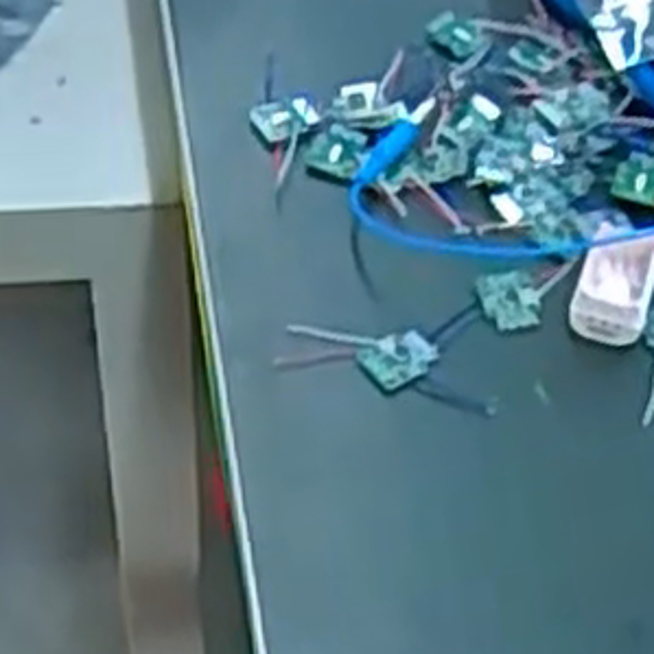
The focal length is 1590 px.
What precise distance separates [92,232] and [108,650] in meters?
0.723

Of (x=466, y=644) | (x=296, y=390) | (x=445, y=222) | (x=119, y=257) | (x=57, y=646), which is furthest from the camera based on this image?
(x=57, y=646)

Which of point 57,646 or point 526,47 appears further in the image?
point 57,646

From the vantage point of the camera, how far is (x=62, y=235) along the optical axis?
625 mm

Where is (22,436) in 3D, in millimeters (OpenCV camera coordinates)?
(-246, 89, 1316)

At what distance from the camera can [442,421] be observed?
17.60 inches

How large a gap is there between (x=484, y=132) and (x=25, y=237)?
20.2 centimetres

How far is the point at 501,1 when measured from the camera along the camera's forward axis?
572mm

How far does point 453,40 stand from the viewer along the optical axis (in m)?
0.551

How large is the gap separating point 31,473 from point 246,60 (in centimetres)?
82.4

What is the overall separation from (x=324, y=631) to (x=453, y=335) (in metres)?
0.107

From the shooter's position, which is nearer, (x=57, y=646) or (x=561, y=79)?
(x=561, y=79)

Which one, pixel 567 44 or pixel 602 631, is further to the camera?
pixel 567 44

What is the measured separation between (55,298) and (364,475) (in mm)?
845

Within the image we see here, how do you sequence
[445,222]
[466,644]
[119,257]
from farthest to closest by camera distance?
[119,257]
[445,222]
[466,644]

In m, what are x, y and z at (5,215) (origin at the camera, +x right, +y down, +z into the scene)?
(-0.122, -0.042, 0.616)

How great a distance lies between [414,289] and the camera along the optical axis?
0.476 m

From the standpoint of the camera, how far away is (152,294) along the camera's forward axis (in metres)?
0.661

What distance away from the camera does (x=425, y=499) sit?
42.9cm

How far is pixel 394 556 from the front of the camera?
416 mm

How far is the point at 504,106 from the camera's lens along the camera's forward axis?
0.526 m

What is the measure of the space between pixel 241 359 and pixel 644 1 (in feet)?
0.613

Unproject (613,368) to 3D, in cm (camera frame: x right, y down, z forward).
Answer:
(8.3, 1.2, 45.7)
